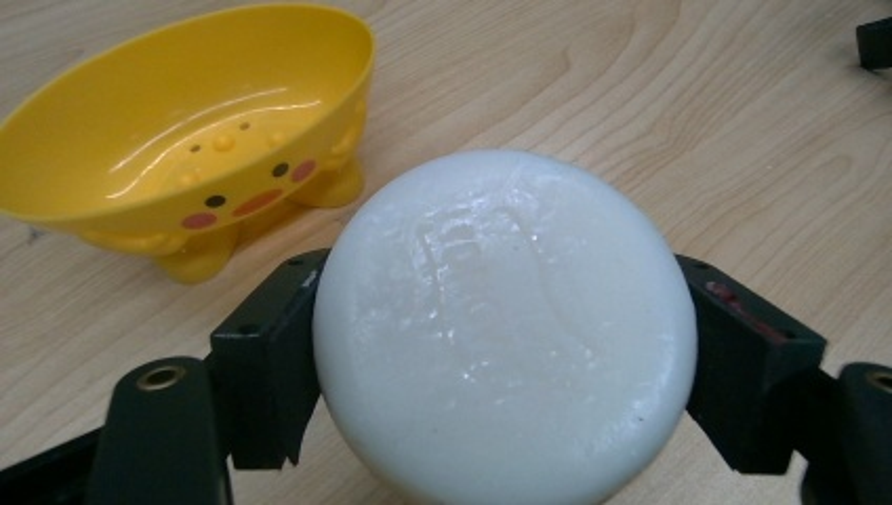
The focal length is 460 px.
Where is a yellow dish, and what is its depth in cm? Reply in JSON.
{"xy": [158, 114], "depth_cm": 16.8}
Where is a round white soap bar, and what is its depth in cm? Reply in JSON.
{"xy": [505, 327], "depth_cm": 6.5}
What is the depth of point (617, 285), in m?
0.068
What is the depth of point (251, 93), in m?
0.181
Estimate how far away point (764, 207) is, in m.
0.193
